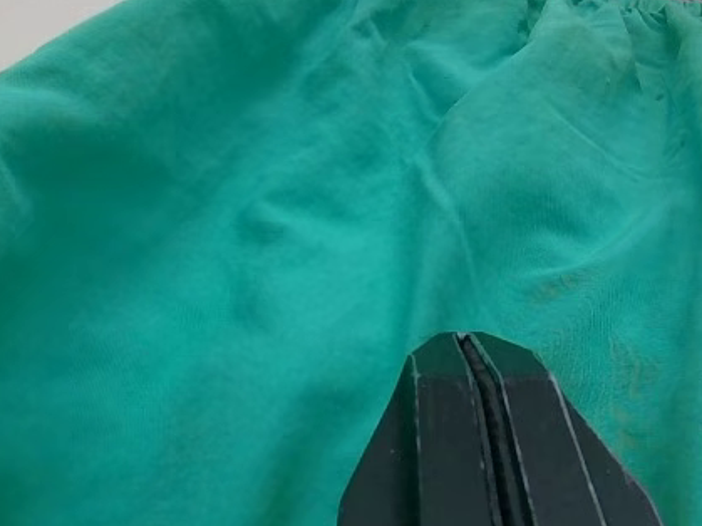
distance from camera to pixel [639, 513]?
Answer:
Roughly 5.9 cm.
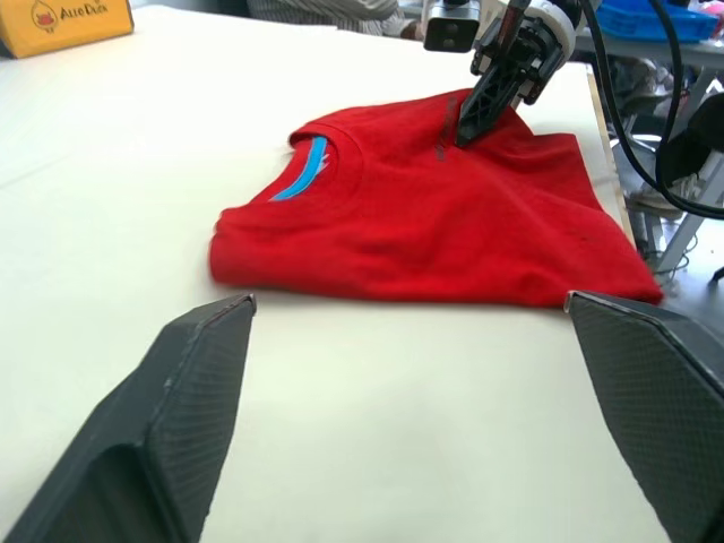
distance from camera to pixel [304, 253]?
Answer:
Roughly 23.4 cm.
